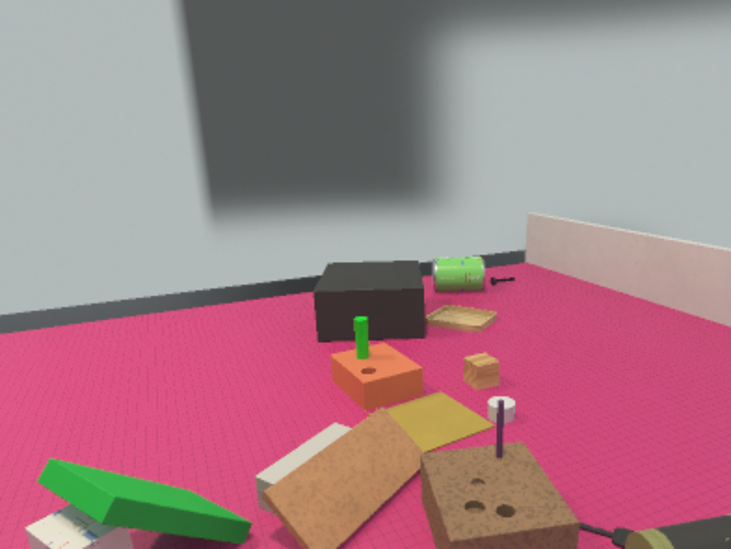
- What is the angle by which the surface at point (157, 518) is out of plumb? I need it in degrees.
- roughly 0 degrees
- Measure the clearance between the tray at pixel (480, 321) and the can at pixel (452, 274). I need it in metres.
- roughly 0.11 metres
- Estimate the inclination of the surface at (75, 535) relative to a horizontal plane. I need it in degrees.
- roughly 0 degrees
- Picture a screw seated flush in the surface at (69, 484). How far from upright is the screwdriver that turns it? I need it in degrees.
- roughly 47 degrees
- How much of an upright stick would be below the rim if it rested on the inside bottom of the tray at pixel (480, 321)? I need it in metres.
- roughly 0.01 metres
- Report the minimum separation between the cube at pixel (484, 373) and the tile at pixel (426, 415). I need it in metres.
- roughly 0.04 metres
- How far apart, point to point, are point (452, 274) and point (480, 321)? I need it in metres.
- roughly 0.19 metres
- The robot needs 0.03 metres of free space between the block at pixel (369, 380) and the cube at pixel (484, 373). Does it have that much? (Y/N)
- Y
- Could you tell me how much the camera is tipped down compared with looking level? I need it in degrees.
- roughly 14 degrees
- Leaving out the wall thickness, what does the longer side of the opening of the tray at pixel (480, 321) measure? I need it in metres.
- roughly 0.11 metres
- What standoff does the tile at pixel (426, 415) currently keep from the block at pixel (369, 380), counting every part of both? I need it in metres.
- roughly 0.01 metres
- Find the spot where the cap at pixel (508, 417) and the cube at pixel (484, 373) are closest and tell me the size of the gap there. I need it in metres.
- roughly 0.06 metres
